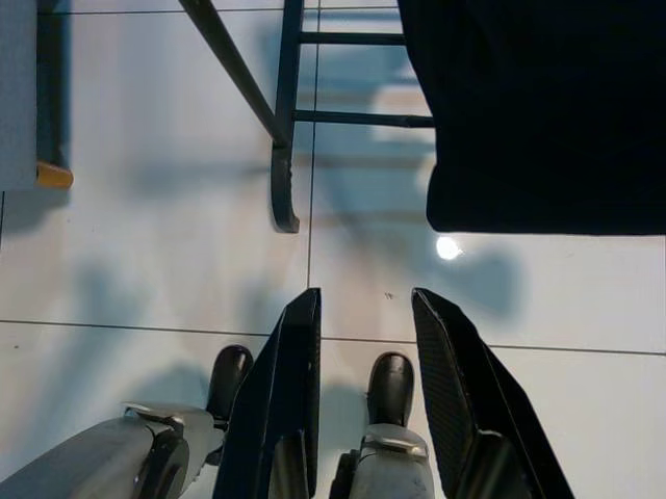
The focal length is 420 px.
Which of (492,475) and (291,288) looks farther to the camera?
(291,288)

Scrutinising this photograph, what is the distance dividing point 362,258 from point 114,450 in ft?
1.480

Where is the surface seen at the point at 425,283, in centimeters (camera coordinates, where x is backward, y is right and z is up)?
(-67.4, 14.8, -6.0)

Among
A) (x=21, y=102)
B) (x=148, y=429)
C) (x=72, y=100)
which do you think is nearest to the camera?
(x=148, y=429)

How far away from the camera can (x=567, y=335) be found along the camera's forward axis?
2.130 feet

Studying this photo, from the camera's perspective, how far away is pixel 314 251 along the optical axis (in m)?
0.691

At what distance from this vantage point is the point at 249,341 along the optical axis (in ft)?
2.257

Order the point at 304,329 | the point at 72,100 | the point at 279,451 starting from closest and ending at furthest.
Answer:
the point at 279,451 < the point at 304,329 < the point at 72,100

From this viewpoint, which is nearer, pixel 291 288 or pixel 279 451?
pixel 279 451

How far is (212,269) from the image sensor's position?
0.703 meters

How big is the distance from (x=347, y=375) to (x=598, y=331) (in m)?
0.392

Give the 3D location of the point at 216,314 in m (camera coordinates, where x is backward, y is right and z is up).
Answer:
(-0.696, -0.188, -0.114)

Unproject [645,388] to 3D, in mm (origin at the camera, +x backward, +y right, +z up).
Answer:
(-629, 467, -212)

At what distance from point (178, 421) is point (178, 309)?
34.4cm

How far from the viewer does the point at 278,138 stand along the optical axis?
1.774 ft

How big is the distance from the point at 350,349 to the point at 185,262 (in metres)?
0.307

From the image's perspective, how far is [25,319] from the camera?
0.721 m

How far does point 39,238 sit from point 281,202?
1.551 feet

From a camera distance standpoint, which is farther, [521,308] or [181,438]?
[521,308]

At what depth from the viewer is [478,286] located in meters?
0.666

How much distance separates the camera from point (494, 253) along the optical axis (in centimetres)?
66.4

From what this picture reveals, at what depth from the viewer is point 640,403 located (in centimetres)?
63.0

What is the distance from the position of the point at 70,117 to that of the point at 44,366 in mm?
431
